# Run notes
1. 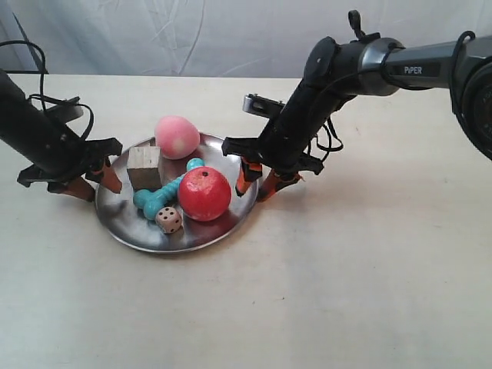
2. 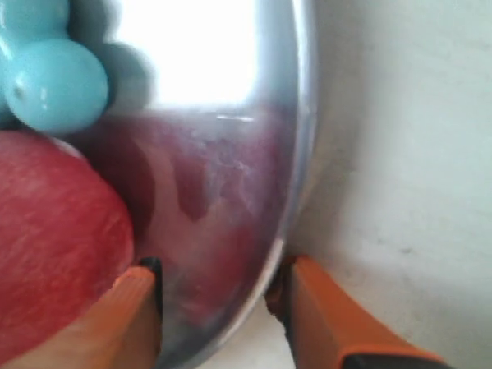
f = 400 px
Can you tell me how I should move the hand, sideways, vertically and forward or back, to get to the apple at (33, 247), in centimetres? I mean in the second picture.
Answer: Left 5.2 centimeters / up 1.7 centimeters / back 0.5 centimeters
